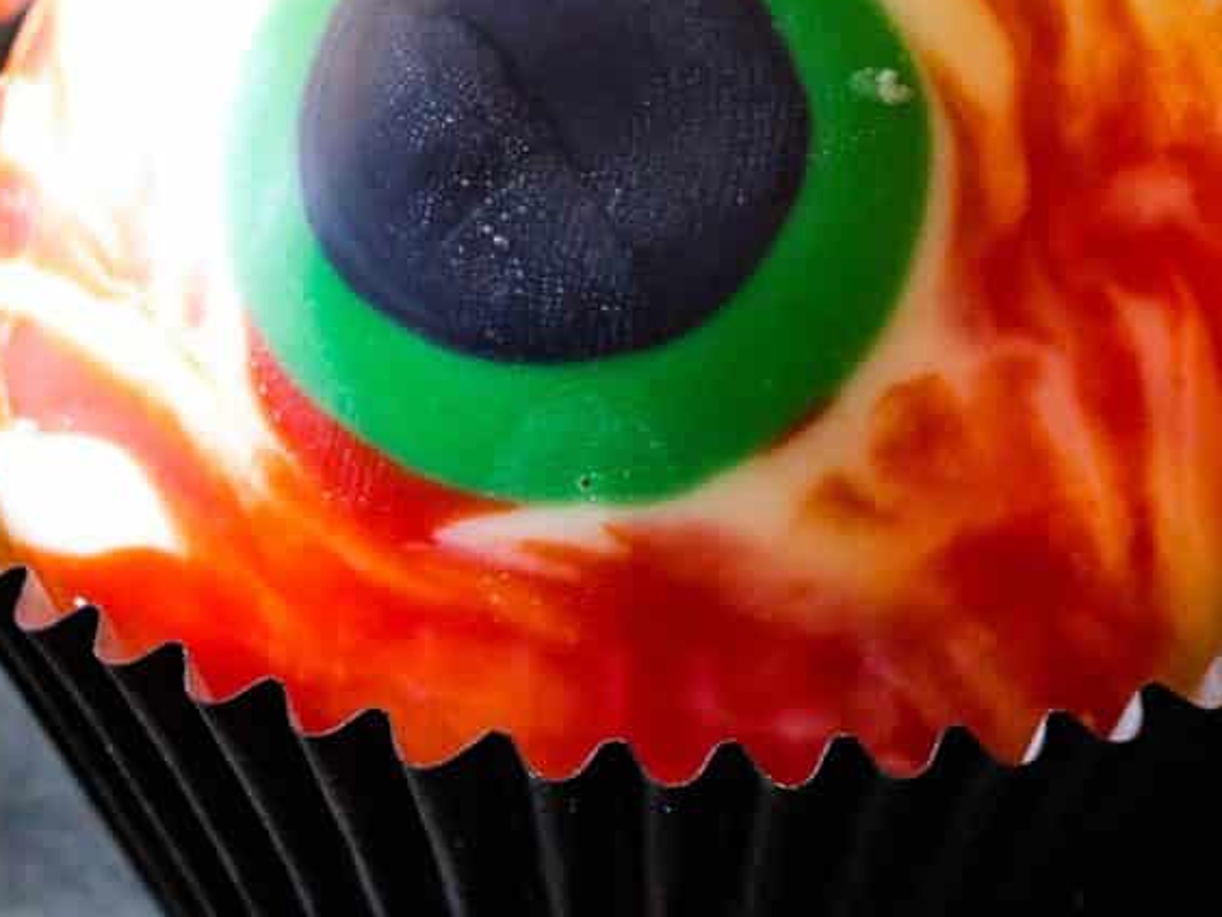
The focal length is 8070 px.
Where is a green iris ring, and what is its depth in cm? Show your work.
Position in the image: (625, 389)
Edge pixels: (250, 317), (928, 139)
Size in the image = sqrt((928 - 250)^2 + (317 - 139)^2) = 701 px
Actual size ≈ 3.0 cm
Distance = focal length * actual size / size in the image = 8070 * 3.0 / 701 = 34.5 cm
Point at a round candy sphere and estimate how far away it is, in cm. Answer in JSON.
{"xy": [664, 224], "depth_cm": 34.1}
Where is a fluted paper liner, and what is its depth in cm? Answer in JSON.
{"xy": [553, 872], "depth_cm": 35.1}
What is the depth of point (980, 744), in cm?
34.6
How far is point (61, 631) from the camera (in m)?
0.355
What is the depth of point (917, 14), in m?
0.346
